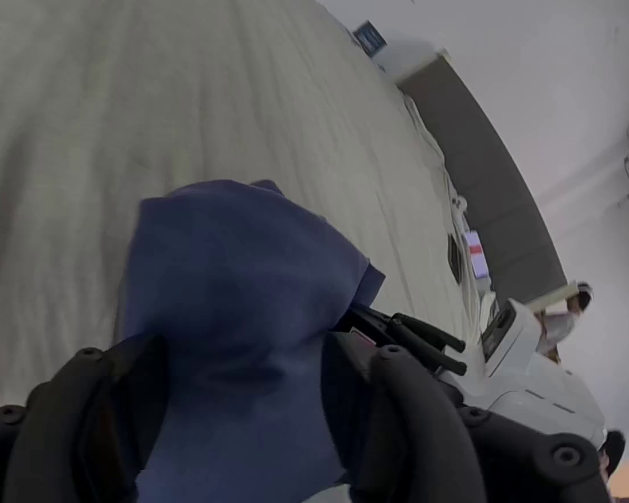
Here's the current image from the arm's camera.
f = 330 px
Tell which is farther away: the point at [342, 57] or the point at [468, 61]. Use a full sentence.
Of the point at [342, 57] and the point at [468, 61], the camera is farther from the point at [468, 61].
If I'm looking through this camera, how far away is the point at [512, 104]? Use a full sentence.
The z-distance from the camera to the point at [512, 104] is 160.2 cm.
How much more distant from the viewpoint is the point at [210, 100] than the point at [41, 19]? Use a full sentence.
Relative to the camera, the point at [210, 100] is deeper than the point at [41, 19] by 10.8 cm.
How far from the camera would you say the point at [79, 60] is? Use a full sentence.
The z-distance from the camera to the point at [79, 60] is 12.0 cm.
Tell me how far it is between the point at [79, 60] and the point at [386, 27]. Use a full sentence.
distance from the point at [79, 60] to the point at [386, 27] is roughly 142.5 cm
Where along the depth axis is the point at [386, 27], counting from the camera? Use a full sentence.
The point at [386, 27] has a depth from the camera of 117.1 cm.
